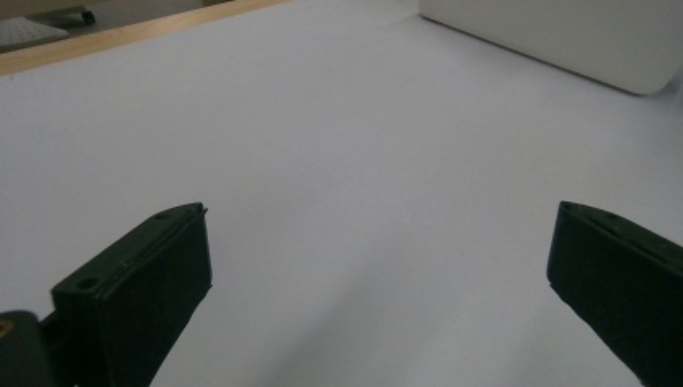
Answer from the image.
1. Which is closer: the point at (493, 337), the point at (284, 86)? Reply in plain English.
Of the point at (493, 337) and the point at (284, 86), nearest the camera position is the point at (493, 337).
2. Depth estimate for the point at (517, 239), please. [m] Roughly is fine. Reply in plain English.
Measured from the camera, the point at (517, 239) is 0.20 m away.
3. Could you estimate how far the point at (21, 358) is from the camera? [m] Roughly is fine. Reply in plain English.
The picture puts the point at (21, 358) at a depth of 0.05 m.
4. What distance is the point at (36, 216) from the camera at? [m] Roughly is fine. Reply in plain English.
The point at (36, 216) sits 0.19 m from the camera.
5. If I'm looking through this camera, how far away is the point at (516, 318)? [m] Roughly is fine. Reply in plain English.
The point at (516, 318) lies at roughly 0.17 m from the camera.
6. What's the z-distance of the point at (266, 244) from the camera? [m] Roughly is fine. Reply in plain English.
Relative to the camera, the point at (266, 244) sits at a depth of 0.19 m.
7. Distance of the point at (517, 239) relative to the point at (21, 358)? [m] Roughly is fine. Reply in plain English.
The vector from the point at (21, 358) to the point at (517, 239) has a length of 0.21 m.
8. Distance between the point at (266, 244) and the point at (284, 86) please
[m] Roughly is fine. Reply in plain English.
The direct distance between the point at (266, 244) and the point at (284, 86) works out to 0.16 m.
